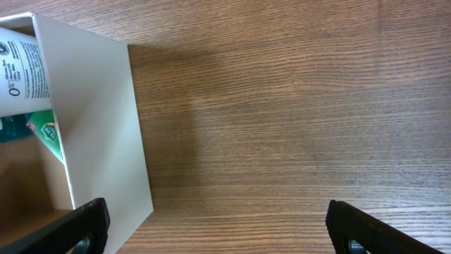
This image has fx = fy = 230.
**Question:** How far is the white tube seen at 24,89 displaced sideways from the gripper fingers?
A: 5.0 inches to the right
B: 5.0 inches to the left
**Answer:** B: 5.0 inches to the left

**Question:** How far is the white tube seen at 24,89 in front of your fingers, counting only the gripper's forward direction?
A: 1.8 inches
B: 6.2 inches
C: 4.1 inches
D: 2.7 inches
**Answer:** D: 2.7 inches

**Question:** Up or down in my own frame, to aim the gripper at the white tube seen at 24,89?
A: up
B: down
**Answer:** A: up

